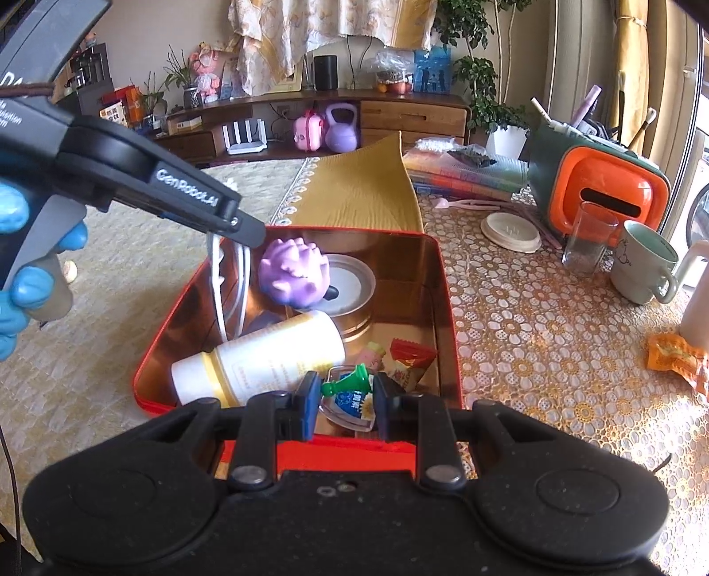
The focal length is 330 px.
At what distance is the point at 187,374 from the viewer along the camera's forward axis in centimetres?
17.3

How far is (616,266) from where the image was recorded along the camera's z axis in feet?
0.973

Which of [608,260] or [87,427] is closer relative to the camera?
[87,427]

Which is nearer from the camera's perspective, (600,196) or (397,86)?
(600,196)

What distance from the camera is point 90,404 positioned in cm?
20.8

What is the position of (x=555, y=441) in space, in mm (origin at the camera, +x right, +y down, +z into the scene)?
(48, 32, 61)

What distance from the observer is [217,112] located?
160.7cm

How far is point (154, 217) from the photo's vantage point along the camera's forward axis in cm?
45.0

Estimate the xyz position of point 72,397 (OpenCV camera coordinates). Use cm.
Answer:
(-25.0, 8.6, 21.0)

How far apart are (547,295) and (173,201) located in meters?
0.337

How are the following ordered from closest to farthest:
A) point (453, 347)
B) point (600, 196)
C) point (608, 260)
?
point (453, 347)
point (600, 196)
point (608, 260)

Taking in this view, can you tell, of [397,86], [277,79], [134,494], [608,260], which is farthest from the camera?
[277,79]

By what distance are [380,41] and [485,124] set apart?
0.749 metres

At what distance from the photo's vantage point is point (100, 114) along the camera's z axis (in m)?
1.530

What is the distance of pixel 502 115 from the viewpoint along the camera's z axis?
124.0cm

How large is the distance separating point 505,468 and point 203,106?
7.094 feet

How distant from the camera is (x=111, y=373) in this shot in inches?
9.20

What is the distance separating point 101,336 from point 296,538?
1.085ft

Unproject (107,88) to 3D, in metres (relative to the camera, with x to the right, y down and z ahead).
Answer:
(-1.867, -1.659, 1.627)

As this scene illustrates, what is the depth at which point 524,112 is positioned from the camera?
1.261 metres

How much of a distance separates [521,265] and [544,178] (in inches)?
5.36

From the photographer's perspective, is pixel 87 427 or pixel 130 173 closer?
pixel 130 173

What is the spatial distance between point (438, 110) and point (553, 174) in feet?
4.024
